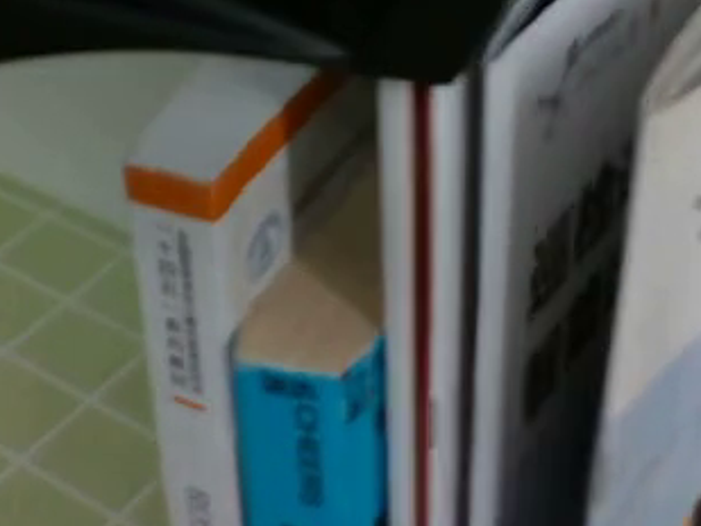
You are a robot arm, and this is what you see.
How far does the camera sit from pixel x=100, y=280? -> 0.586m
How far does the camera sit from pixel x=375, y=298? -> 0.239m
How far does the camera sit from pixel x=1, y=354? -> 0.550m
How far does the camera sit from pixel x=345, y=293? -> 0.240m
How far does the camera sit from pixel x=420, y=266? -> 0.227m
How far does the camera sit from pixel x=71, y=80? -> 0.587m
